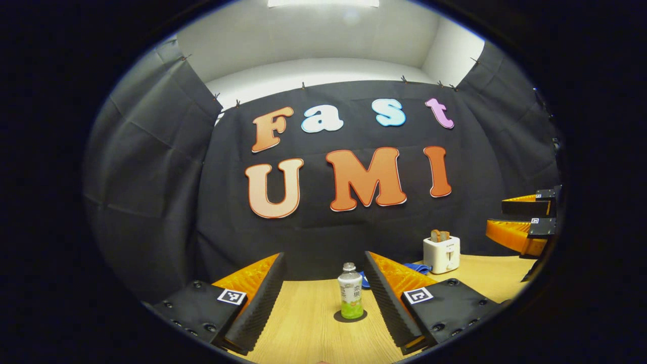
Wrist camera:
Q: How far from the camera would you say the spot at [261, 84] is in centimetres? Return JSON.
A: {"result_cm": 113.1}
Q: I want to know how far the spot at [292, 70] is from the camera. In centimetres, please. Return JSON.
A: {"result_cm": 115.7}
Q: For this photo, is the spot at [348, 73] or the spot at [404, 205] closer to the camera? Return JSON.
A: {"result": "spot at [404, 205]"}
